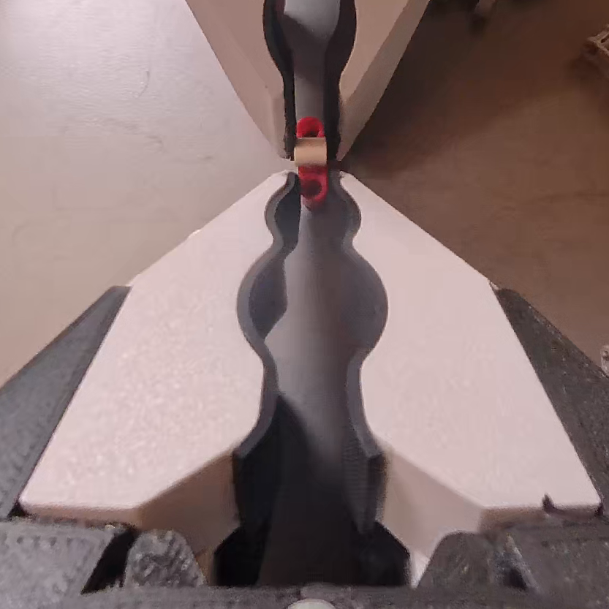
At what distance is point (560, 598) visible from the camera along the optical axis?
2.36 inches

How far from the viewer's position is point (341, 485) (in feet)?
0.48

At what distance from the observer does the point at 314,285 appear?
154 millimetres

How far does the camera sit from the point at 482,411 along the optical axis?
0.08m

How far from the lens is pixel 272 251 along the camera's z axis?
10.4 cm

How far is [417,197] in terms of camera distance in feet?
0.51

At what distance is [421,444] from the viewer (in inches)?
2.89

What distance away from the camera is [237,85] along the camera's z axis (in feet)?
0.43
